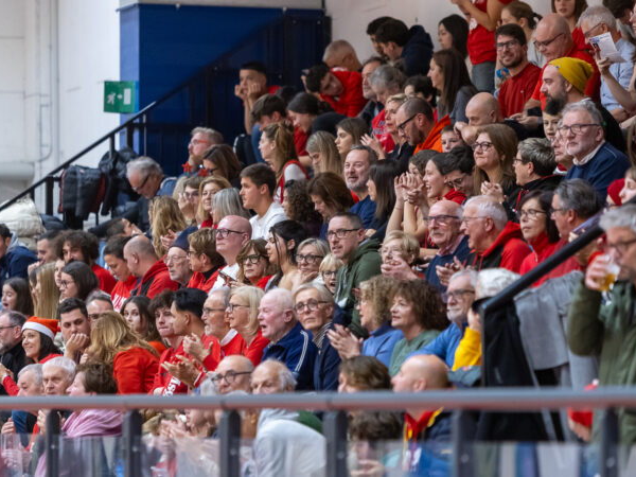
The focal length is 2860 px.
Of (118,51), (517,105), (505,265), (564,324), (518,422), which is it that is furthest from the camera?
(118,51)

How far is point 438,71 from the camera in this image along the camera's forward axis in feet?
60.6

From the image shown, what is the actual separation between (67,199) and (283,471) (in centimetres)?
1719

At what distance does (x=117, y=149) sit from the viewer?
26692 mm

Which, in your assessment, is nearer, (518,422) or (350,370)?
(518,422)

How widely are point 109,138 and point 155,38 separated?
111 cm

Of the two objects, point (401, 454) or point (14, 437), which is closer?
point (401, 454)

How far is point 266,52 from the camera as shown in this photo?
27.1m

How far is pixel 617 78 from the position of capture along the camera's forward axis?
16.9 metres

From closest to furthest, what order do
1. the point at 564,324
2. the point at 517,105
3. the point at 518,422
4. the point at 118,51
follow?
1. the point at 518,422
2. the point at 564,324
3. the point at 517,105
4. the point at 118,51

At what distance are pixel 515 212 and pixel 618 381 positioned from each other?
537cm

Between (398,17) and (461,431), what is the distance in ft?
61.2

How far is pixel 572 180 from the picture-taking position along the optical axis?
37.6 feet

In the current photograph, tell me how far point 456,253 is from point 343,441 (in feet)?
21.1

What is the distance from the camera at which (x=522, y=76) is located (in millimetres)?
17899

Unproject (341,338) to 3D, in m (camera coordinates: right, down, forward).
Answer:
(0.10, 0.43, 12.28)

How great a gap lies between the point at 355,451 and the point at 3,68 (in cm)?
2547

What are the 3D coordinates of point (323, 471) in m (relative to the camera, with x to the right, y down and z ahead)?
(0.02, 0.61, 7.52)

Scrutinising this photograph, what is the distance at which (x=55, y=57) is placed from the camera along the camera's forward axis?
3136cm

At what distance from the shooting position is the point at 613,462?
618 centimetres

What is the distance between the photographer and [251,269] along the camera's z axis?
626 inches

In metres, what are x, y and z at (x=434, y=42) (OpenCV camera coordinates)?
(0.98, -1.65, 24.10)
